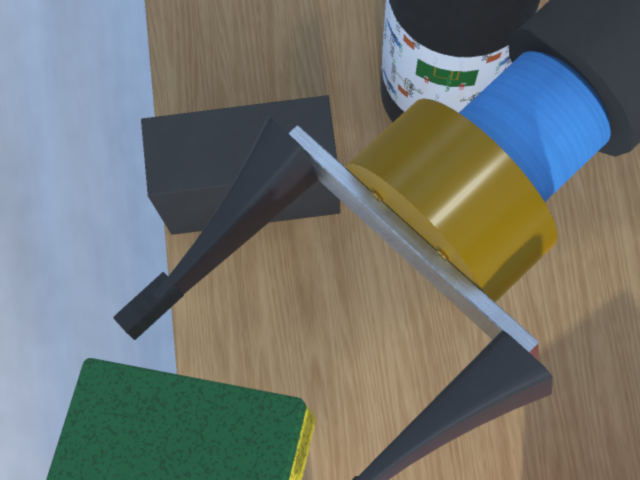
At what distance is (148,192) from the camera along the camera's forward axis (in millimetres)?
684

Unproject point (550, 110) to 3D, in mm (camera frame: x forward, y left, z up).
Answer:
(410, -84, 47)

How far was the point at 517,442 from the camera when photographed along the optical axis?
29.00 inches

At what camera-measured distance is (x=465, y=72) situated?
2.160 feet

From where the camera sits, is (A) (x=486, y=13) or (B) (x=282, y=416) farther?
(A) (x=486, y=13)

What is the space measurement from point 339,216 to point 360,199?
1.168 feet

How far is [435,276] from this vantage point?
413mm

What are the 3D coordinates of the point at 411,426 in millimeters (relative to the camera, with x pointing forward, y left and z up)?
(387, -31, -64)

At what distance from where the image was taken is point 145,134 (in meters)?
0.694

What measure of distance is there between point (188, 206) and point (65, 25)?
31.3 centimetres

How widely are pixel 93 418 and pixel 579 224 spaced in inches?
17.90

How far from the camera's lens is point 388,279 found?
765 millimetres

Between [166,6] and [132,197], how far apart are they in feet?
1.343

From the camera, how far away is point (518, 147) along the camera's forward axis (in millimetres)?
407

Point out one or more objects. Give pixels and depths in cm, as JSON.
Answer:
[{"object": "box", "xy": [217, 154], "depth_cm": 68.9}]

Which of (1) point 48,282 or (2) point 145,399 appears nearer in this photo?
(2) point 145,399

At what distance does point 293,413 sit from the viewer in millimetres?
393

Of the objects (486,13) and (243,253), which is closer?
(486,13)
